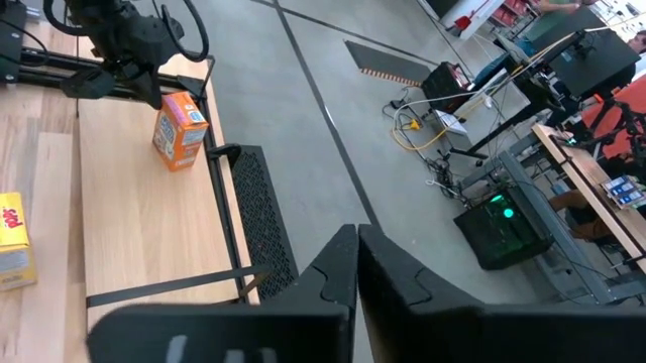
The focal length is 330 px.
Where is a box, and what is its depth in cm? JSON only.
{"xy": [180, 132], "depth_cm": 50.9}
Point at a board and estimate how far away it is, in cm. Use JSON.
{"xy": [142, 222], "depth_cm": 50.4}
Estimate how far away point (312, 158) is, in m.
2.146
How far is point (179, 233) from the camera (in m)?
0.524
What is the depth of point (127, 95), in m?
0.649
